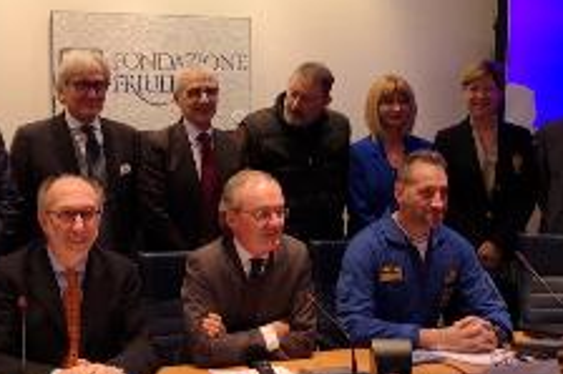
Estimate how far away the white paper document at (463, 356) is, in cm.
280.7
